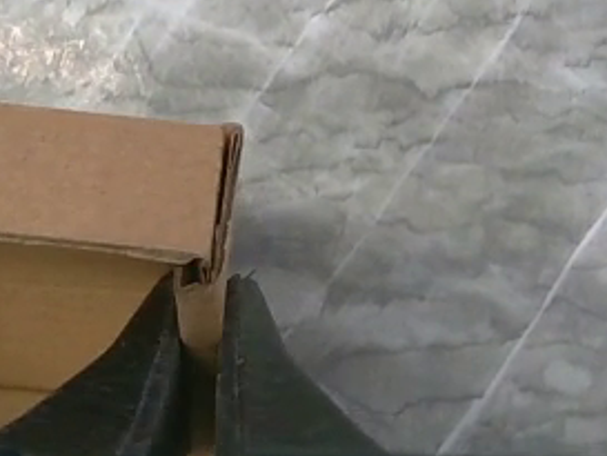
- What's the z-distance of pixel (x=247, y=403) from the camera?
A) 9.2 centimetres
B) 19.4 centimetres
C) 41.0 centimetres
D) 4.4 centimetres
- A) 9.2 centimetres
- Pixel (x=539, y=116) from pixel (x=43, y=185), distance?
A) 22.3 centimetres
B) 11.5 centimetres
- B) 11.5 centimetres
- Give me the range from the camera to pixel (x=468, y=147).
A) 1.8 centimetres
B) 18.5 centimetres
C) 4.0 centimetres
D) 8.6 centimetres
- B) 18.5 centimetres
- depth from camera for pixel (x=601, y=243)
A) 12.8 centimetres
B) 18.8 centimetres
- B) 18.8 centimetres
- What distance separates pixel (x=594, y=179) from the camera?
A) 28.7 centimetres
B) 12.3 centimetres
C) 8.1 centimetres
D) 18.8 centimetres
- D) 18.8 centimetres
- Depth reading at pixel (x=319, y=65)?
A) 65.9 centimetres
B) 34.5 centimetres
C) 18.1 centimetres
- C) 18.1 centimetres
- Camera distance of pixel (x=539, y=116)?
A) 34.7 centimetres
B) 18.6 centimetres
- B) 18.6 centimetres
